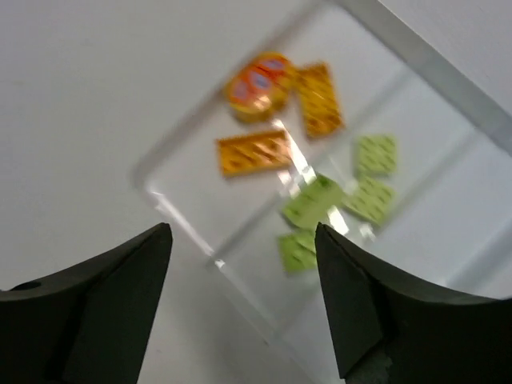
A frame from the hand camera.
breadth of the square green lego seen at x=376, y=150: 3 cm
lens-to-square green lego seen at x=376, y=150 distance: 27 cm
